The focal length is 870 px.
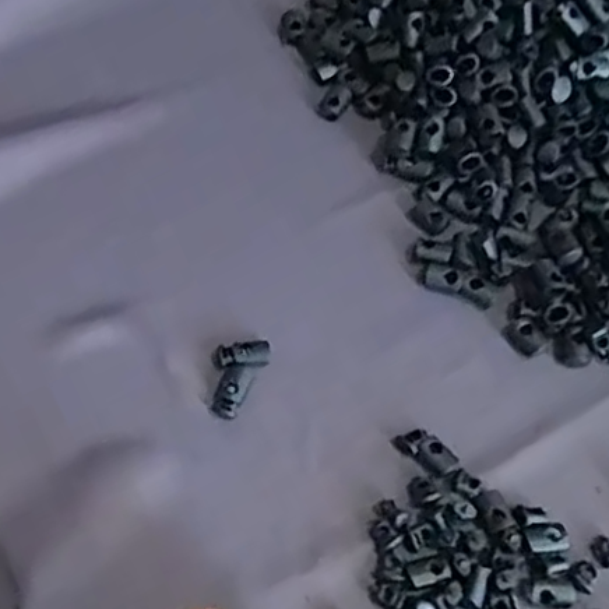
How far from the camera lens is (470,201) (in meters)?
0.369

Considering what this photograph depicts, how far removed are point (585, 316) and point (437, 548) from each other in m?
0.108

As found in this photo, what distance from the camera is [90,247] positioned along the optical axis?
1.191ft

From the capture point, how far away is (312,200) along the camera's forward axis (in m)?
0.380

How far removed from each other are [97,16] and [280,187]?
4.90 inches

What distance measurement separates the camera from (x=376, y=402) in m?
0.336

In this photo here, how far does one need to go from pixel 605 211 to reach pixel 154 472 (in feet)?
0.672

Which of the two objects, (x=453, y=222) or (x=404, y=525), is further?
(x=453, y=222)

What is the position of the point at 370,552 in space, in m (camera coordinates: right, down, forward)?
(0.024, 0.090, 0.309)

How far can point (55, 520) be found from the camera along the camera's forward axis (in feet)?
1.018

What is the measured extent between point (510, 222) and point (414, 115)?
6.2cm

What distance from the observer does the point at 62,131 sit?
0.386m

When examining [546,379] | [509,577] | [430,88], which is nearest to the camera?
[509,577]

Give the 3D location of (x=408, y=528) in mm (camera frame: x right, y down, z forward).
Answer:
(37, 81, 309)

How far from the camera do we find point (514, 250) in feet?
1.185

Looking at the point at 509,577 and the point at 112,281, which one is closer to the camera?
the point at 509,577

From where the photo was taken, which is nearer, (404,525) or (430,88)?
(404,525)

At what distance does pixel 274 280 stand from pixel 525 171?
114mm

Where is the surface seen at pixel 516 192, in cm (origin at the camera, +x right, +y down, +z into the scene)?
(8.6, -4.5, 37.4)

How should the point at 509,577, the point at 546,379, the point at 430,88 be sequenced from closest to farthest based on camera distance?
the point at 509,577 < the point at 546,379 < the point at 430,88

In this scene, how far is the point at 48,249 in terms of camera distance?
360 millimetres

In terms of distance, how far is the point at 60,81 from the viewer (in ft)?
1.307

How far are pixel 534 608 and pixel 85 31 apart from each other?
0.315 m
